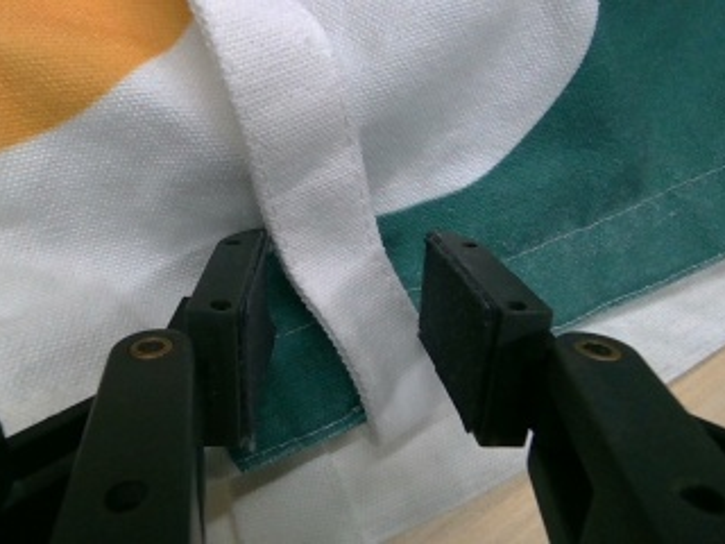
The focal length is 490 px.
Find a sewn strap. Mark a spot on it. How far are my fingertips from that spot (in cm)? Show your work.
Where the fingertips would meet: pixel (353, 304), depth ≈ 11.4 cm
Sewn strap: pixel (268, 41), depth ≈ 9.7 cm
Forward = object depth − fingertip depth = 9.7 − 11.4 = -1.7 cm
Right of the fingertips ≈ -1.8 cm
Down from the fingertips ≈ -5.3 cm
Distance = √(forward² + right² + down²) = √((-1.7)² + (-1.8)² + (-5.3)²) = 5.8 cm
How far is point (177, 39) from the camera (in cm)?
9.6
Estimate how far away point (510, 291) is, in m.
0.079
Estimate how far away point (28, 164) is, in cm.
9.2
